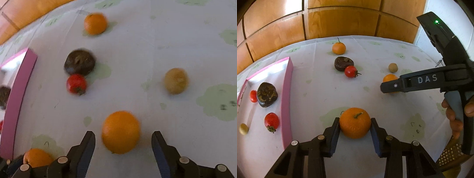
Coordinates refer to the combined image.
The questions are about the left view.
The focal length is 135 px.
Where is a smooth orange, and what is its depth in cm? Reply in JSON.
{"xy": [121, 132], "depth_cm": 11.0}
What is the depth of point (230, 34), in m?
0.145
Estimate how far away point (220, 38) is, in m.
0.148
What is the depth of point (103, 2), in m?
0.257
